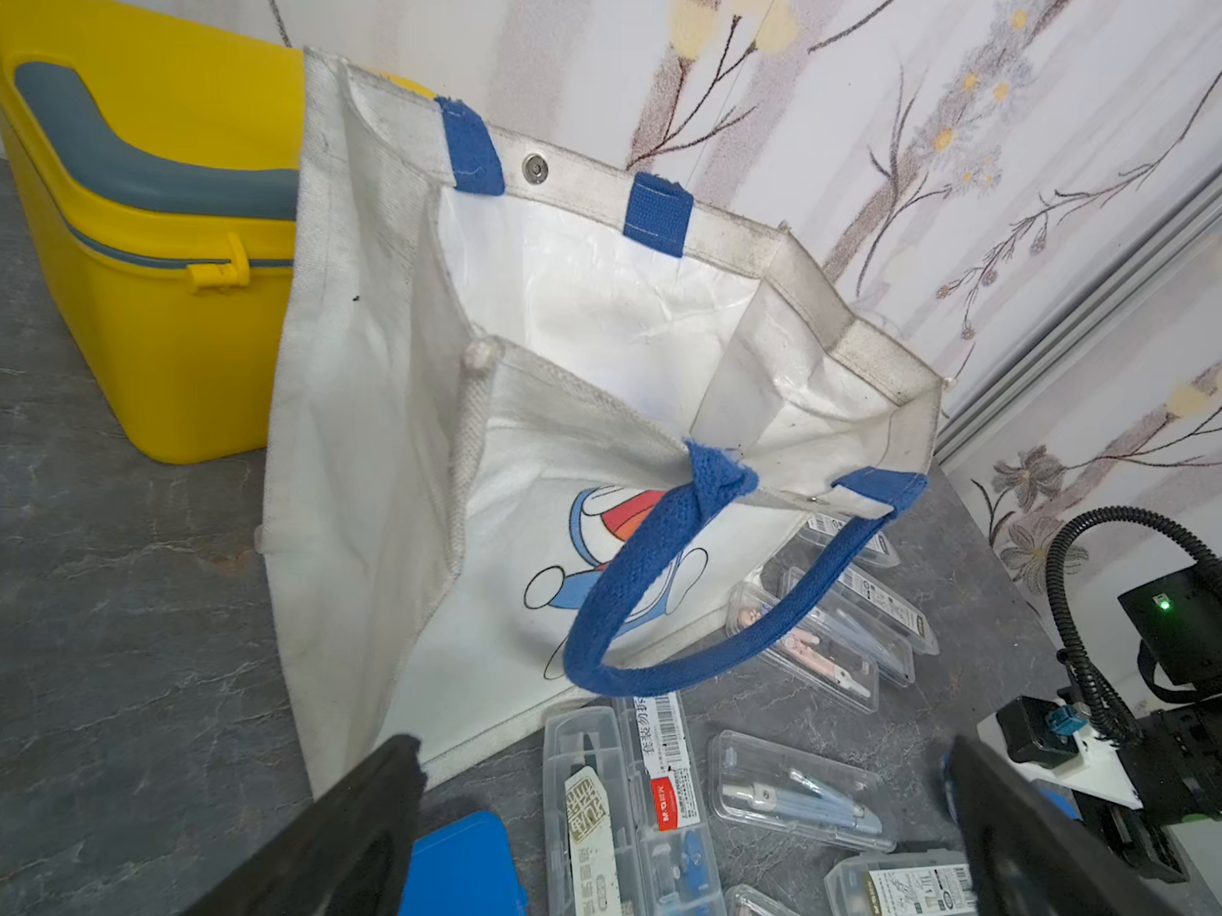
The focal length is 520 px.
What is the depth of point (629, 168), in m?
0.47
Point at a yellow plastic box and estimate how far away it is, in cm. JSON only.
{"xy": [149, 112], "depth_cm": 20.9}
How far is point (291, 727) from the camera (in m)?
0.23
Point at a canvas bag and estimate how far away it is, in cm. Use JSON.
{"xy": [555, 408], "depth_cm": 12.0}
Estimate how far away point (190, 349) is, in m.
0.23
